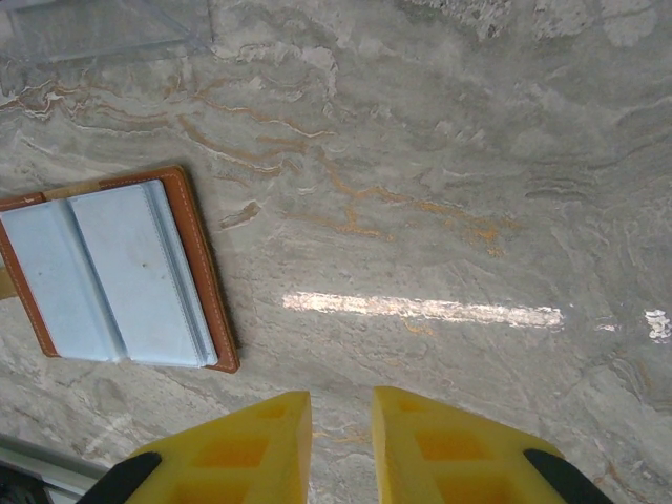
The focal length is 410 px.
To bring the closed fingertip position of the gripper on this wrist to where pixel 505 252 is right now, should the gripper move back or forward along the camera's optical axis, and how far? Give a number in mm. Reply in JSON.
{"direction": "forward", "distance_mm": 50}

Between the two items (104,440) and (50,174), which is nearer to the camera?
(50,174)

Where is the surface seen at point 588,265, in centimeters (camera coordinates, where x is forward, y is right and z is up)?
(13.4, 8.3, -0.4)

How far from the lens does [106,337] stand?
0.232 meters

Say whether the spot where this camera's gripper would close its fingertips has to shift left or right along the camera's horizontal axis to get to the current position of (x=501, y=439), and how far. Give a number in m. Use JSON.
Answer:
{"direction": "right", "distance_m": 0.026}

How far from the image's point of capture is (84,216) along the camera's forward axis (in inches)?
8.10

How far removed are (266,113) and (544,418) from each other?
16.1 centimetres

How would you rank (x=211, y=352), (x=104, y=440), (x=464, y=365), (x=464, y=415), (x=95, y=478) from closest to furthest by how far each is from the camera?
(x=464, y=415)
(x=464, y=365)
(x=211, y=352)
(x=104, y=440)
(x=95, y=478)

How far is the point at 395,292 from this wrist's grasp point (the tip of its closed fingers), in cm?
7.8

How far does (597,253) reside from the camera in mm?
132

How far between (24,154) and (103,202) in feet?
0.230

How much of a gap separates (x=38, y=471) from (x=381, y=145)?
0.430m

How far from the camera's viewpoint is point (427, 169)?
0.144 metres

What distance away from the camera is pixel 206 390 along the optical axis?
232 millimetres

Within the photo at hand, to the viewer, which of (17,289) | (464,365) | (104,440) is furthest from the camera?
(104,440)

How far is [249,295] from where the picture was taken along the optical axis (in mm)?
195

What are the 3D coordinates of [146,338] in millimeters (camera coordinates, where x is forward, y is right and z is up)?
(218, -102, -46)

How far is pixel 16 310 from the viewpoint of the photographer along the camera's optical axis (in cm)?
28.2

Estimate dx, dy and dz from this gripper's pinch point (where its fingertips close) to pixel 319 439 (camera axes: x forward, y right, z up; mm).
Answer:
(118, -10, -61)

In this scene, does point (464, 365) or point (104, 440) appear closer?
point (464, 365)

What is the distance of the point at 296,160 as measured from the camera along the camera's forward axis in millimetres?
162

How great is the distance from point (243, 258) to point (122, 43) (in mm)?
105

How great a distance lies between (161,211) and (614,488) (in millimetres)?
220

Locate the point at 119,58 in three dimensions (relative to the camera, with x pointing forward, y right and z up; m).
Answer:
(0.177, -0.095, 0.085)

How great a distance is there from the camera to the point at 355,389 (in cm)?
19.0

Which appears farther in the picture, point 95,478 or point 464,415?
point 95,478

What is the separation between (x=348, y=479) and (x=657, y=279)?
169 mm
